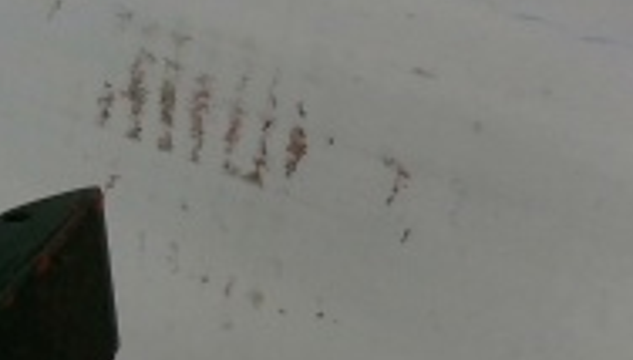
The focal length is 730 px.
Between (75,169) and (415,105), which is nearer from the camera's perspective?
(415,105)

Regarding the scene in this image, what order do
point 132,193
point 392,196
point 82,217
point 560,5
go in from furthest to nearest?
1. point 132,193
2. point 392,196
3. point 560,5
4. point 82,217

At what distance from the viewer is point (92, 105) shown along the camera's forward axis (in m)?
0.246

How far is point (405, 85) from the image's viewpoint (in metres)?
0.213

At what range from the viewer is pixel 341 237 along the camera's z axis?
23.2 cm

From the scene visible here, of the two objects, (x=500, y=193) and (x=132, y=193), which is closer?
(x=500, y=193)

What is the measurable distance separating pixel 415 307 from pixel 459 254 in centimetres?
2.4

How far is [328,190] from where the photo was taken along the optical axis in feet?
0.753

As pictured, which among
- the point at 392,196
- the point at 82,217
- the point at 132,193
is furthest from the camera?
the point at 132,193

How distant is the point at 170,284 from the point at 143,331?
23mm

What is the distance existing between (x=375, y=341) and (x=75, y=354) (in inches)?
6.51

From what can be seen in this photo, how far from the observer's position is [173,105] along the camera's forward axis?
0.237m

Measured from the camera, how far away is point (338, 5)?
0.213m

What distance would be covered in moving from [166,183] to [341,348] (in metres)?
0.079

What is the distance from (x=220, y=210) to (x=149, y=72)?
49mm

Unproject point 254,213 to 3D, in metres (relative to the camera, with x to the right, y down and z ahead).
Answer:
(-0.020, 0.011, 0.239)

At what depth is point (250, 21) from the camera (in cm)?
22.2

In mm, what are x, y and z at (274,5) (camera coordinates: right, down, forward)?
(-12, -52, 218)

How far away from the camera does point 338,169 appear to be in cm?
22.7

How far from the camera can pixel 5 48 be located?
25.1 centimetres

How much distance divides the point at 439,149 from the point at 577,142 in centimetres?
4.0

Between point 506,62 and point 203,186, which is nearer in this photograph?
point 506,62

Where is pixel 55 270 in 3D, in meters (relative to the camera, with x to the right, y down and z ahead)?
(-0.027, 0.009, 0.078)
